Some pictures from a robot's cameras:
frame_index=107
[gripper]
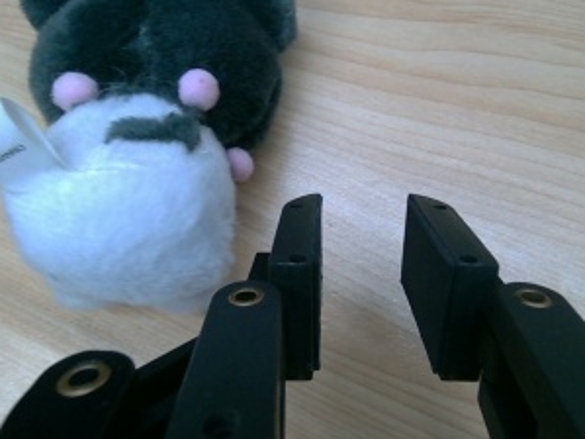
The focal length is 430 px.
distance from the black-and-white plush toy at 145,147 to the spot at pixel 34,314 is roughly 7.6 centimetres
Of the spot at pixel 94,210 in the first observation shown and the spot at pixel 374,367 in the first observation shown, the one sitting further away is the spot at pixel 374,367 in the first observation shown.
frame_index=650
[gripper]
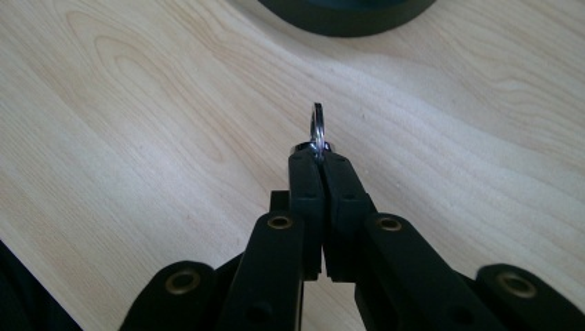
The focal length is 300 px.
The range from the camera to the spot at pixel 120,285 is 18.4 centimetres.
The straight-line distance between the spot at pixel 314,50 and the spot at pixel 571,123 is 16.2 centimetres.
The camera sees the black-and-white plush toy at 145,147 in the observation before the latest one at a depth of 9.6 centimetres.
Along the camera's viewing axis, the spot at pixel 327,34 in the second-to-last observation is 17.1 centimetres out.
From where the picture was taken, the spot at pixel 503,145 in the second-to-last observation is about 14.5 centimetres away.
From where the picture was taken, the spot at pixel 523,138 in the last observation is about 17.9 centimetres away.
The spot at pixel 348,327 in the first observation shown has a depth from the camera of 12.6 centimetres.
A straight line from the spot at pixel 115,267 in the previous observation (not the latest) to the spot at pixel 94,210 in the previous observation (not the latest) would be 1.3 centimetres long.
